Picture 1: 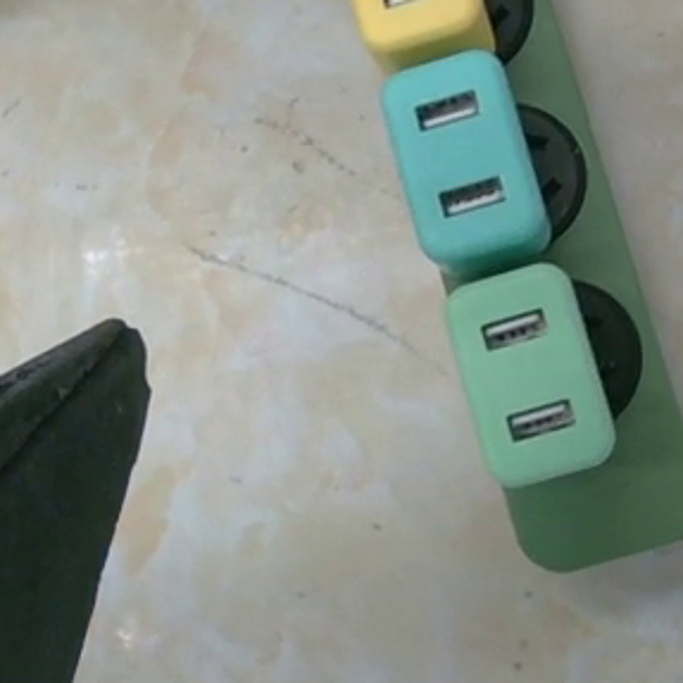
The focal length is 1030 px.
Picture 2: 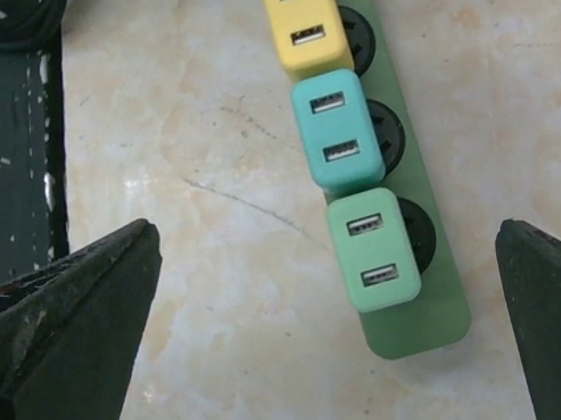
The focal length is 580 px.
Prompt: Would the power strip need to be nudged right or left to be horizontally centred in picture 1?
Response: Left

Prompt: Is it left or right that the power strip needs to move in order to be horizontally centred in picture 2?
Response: Left

